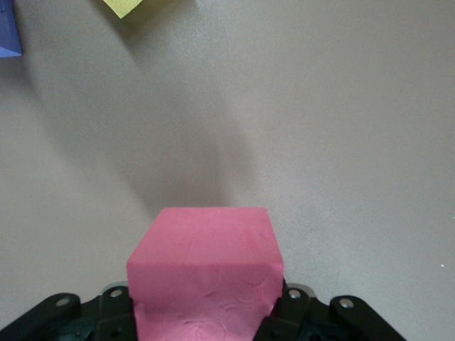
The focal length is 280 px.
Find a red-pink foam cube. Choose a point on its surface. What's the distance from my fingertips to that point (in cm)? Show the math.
Where the fingertips would meet: at (212, 277), depth ≈ 16.4 cm
Red-pink foam cube: at (204, 269), depth ≈ 10.3 cm
Forward = object depth - fingertip depth = 10.3 - 16.4 = -6.1 cm
Right of the fingertips ≈ 0.1 cm
Down from the fingertips ≈ -2.6 cm
Straight-line distance = √(forward² + right² + down²) = √((-6.1)² + 0.1² + (-2.6)²) = 6.6 cm
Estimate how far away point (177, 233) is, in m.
0.13
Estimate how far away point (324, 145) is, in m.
0.22
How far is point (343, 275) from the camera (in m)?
0.24
